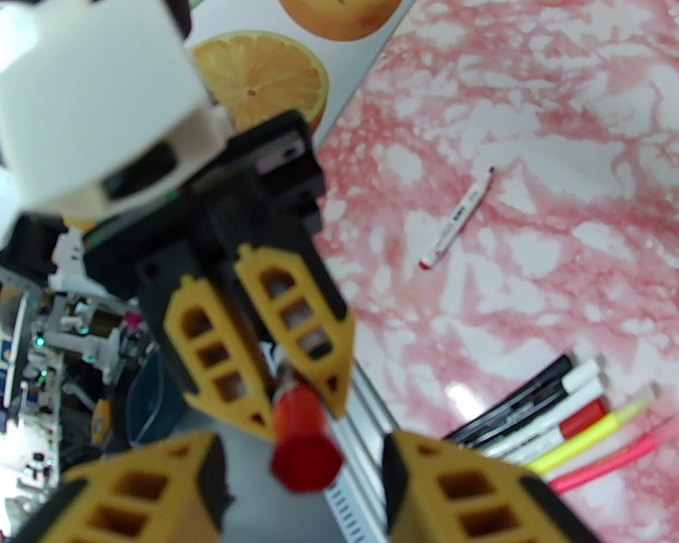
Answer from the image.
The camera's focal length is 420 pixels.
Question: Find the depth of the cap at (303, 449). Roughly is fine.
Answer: 8 cm

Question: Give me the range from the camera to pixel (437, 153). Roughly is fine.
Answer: 48 cm

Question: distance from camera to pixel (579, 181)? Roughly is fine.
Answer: 32 cm

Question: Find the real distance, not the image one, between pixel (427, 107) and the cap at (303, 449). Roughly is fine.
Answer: 51 cm

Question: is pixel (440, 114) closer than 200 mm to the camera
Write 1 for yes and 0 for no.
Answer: 0

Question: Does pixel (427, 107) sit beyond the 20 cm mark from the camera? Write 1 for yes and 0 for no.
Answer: 1

